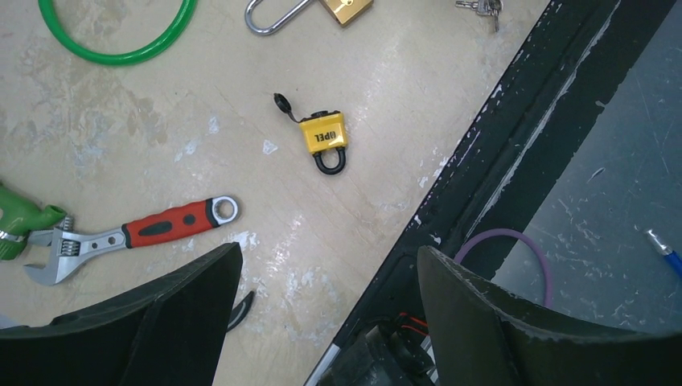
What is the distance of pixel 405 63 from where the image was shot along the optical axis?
38.9 centimetres

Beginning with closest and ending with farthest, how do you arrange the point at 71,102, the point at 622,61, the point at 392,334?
the point at 392,334
the point at 622,61
the point at 71,102

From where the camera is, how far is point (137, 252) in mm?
399

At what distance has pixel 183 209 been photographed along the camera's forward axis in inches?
15.06

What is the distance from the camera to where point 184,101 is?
1.301ft

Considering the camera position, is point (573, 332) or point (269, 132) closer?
point (573, 332)

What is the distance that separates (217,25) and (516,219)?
403 mm

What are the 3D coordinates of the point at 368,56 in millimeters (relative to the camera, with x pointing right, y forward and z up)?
(25, 390, 158)

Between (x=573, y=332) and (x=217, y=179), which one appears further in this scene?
(x=217, y=179)

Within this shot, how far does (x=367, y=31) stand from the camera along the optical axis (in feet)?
1.280

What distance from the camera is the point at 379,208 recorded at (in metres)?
0.391

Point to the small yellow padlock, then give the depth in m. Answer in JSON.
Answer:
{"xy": [324, 133], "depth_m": 0.365}

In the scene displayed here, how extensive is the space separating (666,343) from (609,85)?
1.451 feet

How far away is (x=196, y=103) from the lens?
0.396 meters

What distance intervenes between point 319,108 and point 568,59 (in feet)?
0.920

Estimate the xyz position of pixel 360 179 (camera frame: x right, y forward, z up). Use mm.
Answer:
(16, 392, 18)

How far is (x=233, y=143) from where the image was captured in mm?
395

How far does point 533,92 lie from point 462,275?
351 mm
